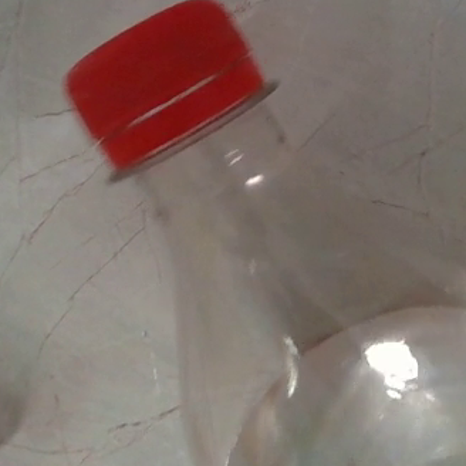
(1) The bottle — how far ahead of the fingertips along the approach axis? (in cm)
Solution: About 0.7 centimetres along the axis.
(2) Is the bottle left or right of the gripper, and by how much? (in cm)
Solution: 2.5 centimetres to the right to line up with the bottle.
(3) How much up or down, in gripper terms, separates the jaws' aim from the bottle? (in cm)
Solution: It's 1.9 centimetres down.
